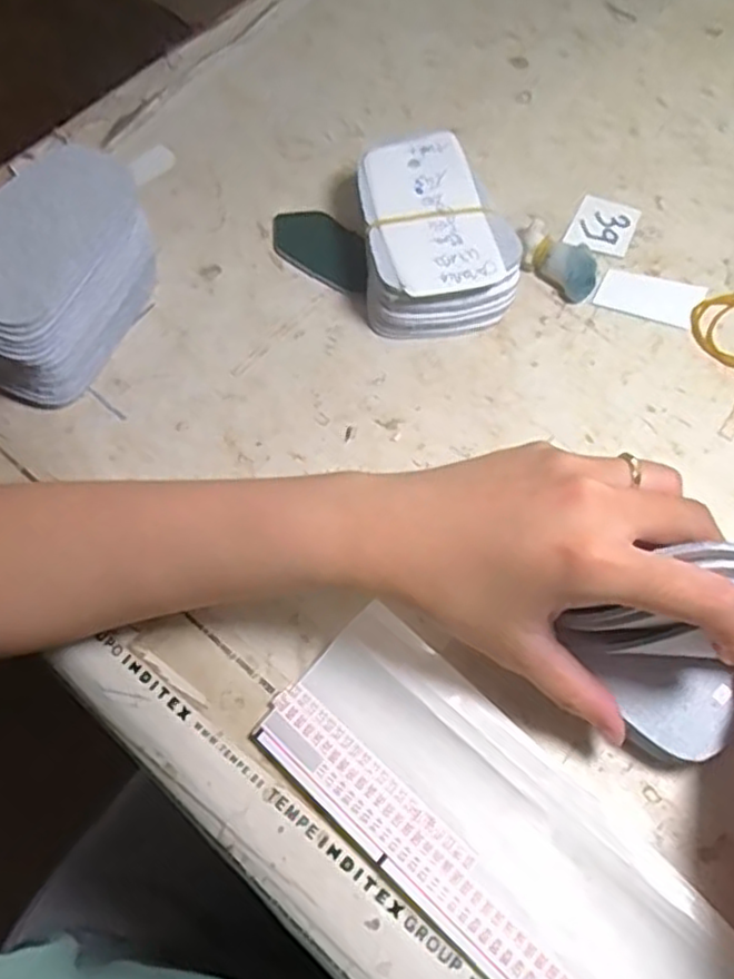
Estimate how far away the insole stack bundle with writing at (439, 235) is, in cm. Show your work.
Edges: (439, 132), (439, 337)
Actual size: about 10.7 cm
Size in the image = 337 - 132 = 205 px
Focal length: about 780 px
Distance from the camera = focal length * actual size / size in the image = 780 * 10.7 / 205 = 40.7 cm
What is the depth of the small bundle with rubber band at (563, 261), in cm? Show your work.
Edges: (517, 230), (595, 289)
Actual size: about 5.0 cm
Size in the image = sqrt((595 - 517)^2 + (289 - 230)^2) = 98 px
Distance from the camera = focal length * actual size / size in the image = 780 * 5.0 / 98 = 39.8 cm
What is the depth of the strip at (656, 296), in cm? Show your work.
Edges: (598, 285), (694, 308)
Actual size: about 5.1 cm
Size in the image = sqrt((694 - 598)^2 + (308 - 285)^2) = 99 px
Distance from the camera = focal length * actual size / size in the image = 780 * 5.1 / 99 = 40.2 cm
